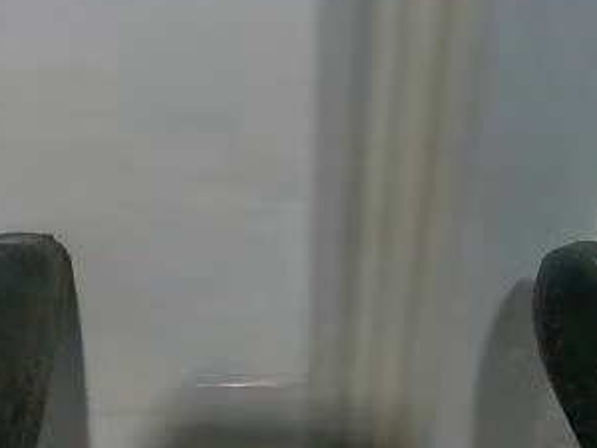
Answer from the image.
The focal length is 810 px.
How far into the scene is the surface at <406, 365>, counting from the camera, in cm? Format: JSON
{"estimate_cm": 13.4}
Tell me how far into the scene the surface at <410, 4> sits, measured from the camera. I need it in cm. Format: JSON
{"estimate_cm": 11.1}
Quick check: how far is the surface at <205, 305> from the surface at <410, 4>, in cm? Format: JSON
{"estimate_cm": 5.0}
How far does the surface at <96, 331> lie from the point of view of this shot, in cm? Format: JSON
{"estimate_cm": 11.5}
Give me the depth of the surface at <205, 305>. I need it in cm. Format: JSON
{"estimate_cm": 11.5}
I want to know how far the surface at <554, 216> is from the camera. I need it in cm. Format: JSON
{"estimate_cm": 11.4}
